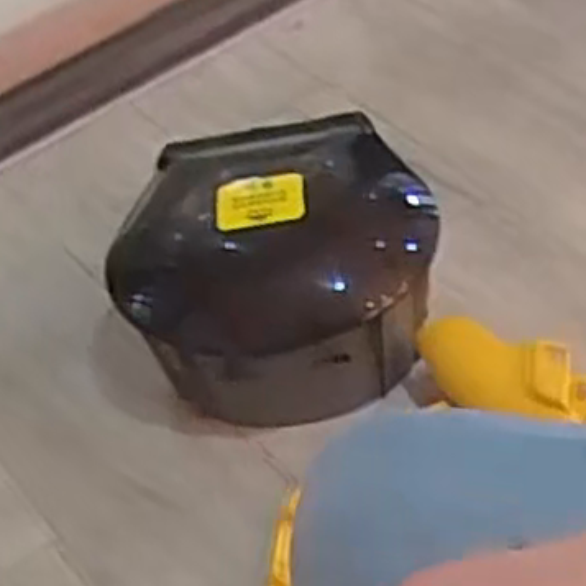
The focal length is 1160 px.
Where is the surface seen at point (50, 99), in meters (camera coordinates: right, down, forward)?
(-0.299, -0.238, 1.475)

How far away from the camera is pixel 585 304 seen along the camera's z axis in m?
1.169

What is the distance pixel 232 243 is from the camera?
1089 millimetres

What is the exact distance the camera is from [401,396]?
1.090 metres

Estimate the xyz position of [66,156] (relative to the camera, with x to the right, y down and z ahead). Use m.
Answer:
(-0.263, -0.157, 1.385)

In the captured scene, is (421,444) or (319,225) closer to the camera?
(421,444)

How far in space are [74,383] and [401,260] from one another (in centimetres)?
34.0

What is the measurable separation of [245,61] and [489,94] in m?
0.301

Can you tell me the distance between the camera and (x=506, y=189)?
127.8 cm

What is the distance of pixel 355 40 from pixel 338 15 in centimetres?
3.6

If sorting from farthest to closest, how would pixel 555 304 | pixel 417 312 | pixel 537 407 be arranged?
pixel 555 304 → pixel 417 312 → pixel 537 407

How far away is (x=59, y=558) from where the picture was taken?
102.0cm

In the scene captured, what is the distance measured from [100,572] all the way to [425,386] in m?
0.341

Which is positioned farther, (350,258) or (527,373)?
(350,258)

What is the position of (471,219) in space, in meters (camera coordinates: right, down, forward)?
(0.193, -0.079, 1.252)

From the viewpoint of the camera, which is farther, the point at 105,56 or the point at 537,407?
the point at 105,56

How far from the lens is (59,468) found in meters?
1.077

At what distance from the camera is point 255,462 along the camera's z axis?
3.473 ft

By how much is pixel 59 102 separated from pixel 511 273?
63.3cm

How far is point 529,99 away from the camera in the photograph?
1396 millimetres

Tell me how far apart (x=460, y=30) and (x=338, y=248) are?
527 mm

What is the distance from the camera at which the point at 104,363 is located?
3.779ft

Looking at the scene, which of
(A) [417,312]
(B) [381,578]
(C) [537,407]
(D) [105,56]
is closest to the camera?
(B) [381,578]
